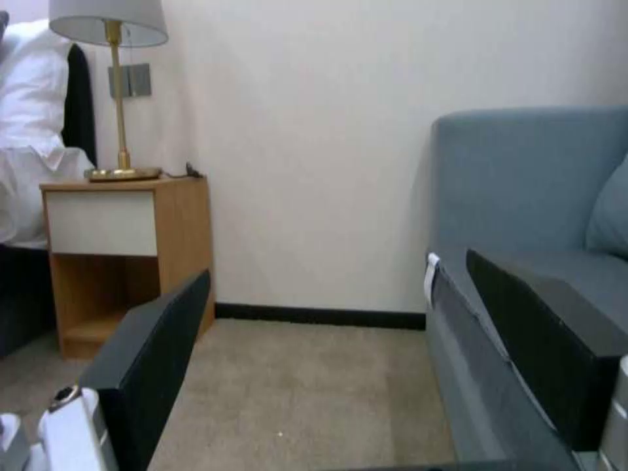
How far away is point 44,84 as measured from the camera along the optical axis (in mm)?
1128

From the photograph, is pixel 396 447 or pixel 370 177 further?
pixel 370 177

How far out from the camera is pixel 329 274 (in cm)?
122.2

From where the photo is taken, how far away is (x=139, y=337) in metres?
0.087

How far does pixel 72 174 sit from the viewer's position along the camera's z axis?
3.805 ft

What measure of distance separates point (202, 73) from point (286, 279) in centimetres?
66.1

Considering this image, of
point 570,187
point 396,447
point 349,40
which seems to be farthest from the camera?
point 349,40

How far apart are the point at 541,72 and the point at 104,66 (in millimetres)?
1563

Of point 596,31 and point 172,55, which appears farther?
point 172,55

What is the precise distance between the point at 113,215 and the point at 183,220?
0.655 ft

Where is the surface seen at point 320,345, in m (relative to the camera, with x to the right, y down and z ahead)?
(0.024, 0.293, 1.112)

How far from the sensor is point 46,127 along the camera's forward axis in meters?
1.115

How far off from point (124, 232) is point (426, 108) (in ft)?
3.293

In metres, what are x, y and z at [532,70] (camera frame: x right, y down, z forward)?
(0.700, -0.387, 1.022)

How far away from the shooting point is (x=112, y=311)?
3.990 ft

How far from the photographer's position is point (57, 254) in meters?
1.018

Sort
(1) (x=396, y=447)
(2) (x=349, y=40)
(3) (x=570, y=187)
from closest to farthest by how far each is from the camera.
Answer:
1. (1) (x=396, y=447)
2. (3) (x=570, y=187)
3. (2) (x=349, y=40)

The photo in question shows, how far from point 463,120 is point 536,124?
188mm

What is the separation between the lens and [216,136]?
1221mm

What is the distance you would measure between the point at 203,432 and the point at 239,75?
0.889 m

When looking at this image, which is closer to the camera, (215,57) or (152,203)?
(152,203)

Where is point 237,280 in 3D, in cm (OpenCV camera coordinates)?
(-30.6, 14.6, 128.3)

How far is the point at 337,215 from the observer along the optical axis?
1.188 meters
